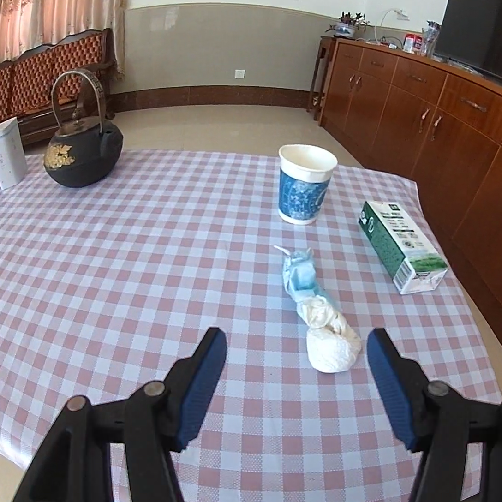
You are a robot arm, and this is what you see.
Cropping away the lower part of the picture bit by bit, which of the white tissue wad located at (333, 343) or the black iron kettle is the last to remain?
the black iron kettle
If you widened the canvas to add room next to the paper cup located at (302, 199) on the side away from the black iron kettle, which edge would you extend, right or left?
right
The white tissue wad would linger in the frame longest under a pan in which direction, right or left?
right
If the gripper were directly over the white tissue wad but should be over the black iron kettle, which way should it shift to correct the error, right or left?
left
